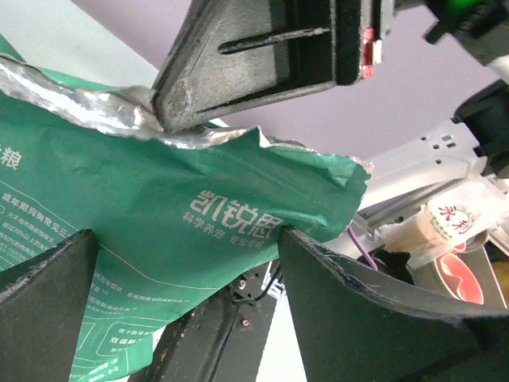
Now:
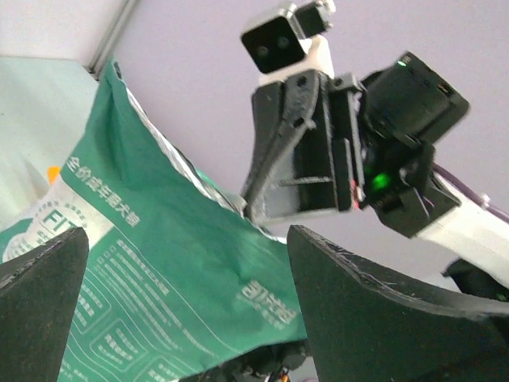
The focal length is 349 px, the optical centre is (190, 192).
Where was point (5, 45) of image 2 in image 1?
out of view
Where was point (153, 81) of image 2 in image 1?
out of view
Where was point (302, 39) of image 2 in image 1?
out of view
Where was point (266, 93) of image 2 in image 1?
out of view
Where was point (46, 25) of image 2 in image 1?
out of view
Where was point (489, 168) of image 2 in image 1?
out of view
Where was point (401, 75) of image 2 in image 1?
moved
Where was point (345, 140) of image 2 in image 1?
out of view
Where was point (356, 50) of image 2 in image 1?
out of view
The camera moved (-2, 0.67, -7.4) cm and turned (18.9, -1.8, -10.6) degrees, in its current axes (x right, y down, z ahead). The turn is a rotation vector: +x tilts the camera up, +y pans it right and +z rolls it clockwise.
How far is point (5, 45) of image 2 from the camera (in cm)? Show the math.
In image 1: out of view, so can't triangulate
Depth by eye ≈ 73.3 cm
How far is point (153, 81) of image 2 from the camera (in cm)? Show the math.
In image 1: out of view, so can't triangulate
Depth by eye ≈ 91.2 cm
